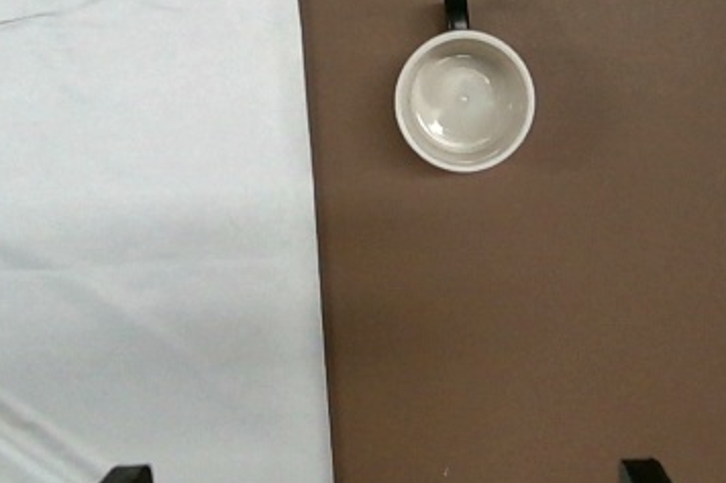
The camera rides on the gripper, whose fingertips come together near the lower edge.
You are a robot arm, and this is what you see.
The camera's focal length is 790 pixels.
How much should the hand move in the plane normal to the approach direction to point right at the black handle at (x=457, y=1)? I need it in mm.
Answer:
It's 27 millimetres to the right and 145 millimetres up in the gripper's frame.
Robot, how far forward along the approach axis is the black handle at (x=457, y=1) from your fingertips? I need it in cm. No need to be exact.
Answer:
About 42 centimetres.
